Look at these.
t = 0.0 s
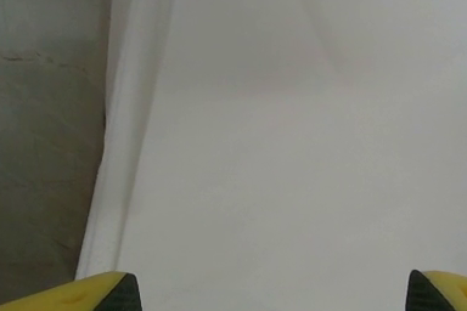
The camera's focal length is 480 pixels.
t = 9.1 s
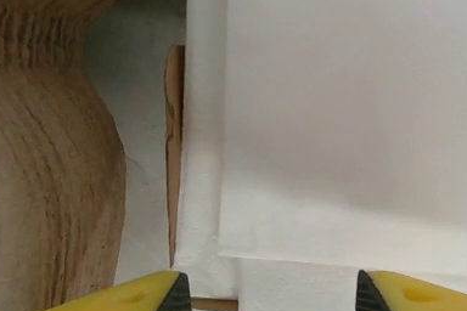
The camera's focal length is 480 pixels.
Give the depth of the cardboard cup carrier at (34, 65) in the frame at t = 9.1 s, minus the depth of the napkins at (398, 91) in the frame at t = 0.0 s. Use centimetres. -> -3.5 cm
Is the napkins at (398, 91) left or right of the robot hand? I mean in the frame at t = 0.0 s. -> right
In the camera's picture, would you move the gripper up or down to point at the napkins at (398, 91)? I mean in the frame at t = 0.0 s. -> up
